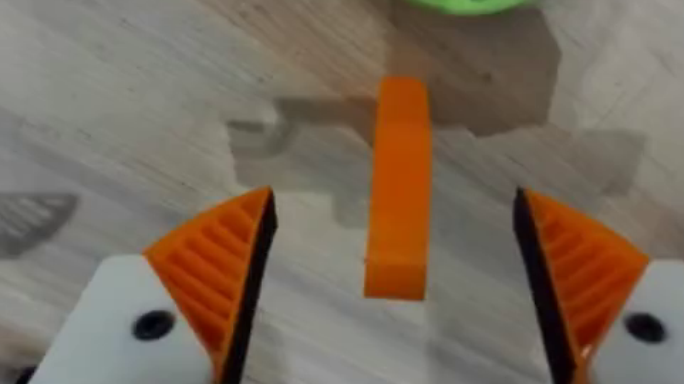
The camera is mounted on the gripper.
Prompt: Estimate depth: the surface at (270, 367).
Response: 33.3 cm

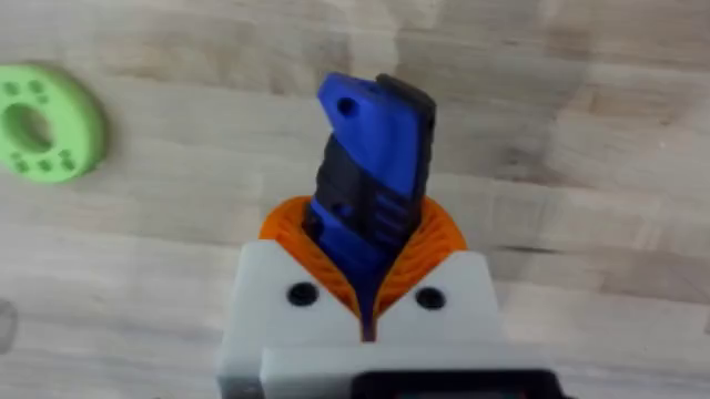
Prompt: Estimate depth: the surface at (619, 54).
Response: 28.0 cm

